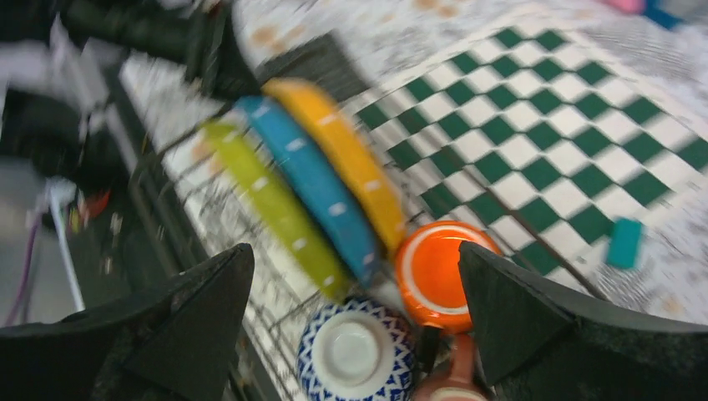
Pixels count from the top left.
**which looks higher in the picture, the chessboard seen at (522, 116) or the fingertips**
The chessboard seen at (522, 116)

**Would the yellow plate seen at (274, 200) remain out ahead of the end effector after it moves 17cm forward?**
No

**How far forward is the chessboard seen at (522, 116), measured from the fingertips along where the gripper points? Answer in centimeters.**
28.6

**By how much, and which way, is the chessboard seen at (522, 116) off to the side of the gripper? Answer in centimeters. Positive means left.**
-20.4

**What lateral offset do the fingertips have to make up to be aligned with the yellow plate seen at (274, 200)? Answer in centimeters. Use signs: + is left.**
5.4

